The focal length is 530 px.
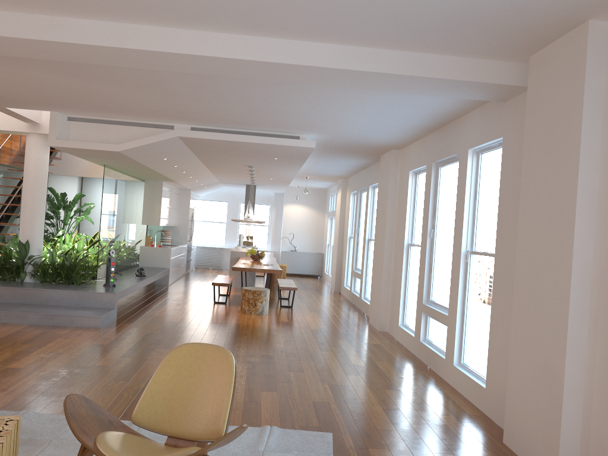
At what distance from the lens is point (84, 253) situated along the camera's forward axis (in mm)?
8311

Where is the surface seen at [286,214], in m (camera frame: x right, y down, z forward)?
(-0.54, -0.43, 16.34)

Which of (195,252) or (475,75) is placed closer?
(475,75)

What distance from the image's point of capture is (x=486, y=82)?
3935mm

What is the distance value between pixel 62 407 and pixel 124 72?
2.80 meters

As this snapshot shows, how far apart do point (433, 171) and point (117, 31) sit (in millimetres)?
3885

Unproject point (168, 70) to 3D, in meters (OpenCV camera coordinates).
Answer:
(-1.08, -1.26, 4.22)

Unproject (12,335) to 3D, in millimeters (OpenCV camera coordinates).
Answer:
(-3322, 1220, 5994)

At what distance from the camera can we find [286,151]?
7476mm

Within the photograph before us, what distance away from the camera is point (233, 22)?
11.7ft

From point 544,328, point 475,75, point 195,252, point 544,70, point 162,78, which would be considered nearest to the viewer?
point 544,328

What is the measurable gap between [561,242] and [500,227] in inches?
44.6

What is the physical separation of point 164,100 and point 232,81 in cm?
125

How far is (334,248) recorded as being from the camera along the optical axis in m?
13.0

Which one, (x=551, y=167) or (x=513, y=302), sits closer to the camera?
(x=551, y=167)

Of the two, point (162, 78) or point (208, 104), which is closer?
point (162, 78)

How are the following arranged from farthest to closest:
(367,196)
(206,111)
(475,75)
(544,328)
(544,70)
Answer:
(367,196)
(206,111)
(475,75)
(544,70)
(544,328)

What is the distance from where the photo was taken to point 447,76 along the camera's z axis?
3912 mm

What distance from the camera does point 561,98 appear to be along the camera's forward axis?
336 cm

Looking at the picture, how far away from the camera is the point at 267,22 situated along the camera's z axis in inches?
138

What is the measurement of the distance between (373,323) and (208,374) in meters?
5.54

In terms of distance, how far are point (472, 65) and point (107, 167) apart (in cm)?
666

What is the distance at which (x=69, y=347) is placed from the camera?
18.4 ft
